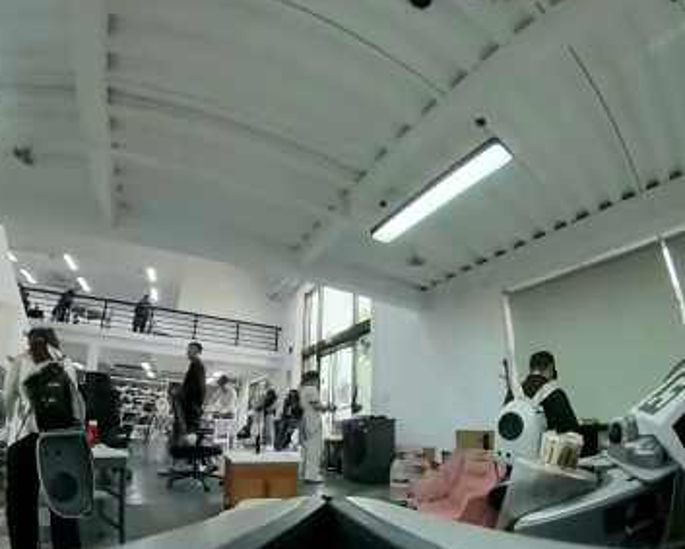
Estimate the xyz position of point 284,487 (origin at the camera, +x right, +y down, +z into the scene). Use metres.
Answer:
(-0.482, 1.746, 1.956)

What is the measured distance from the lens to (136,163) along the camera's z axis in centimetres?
207.1

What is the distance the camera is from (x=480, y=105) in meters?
1.754

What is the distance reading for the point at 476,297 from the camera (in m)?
3.533

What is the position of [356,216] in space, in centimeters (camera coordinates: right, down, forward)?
(11.6, -49.9, 255.7)

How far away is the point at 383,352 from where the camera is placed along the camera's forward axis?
4.573m

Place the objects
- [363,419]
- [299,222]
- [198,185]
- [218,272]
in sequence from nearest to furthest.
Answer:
[198,185], [299,222], [363,419], [218,272]

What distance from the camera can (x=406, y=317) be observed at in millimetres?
4396

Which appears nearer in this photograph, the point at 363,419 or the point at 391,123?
the point at 391,123

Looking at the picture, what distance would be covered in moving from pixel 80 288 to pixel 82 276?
0.272 metres

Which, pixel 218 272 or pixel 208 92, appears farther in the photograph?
pixel 218 272

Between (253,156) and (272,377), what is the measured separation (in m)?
3.950

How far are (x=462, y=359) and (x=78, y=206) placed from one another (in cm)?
450.9

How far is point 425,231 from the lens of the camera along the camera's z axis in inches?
119.18

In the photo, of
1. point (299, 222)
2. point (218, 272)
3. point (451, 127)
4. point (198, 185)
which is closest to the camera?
point (451, 127)

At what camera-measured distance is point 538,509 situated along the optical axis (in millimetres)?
120

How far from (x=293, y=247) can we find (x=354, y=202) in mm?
1096

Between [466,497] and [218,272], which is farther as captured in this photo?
[218,272]

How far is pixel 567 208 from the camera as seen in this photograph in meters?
2.501

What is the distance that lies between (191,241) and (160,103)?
1404 millimetres

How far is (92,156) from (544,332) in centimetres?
440.1

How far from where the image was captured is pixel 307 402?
3.381 metres

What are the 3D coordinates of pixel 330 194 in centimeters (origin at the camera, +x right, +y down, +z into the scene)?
(-9.6, -68.8, 257.6)
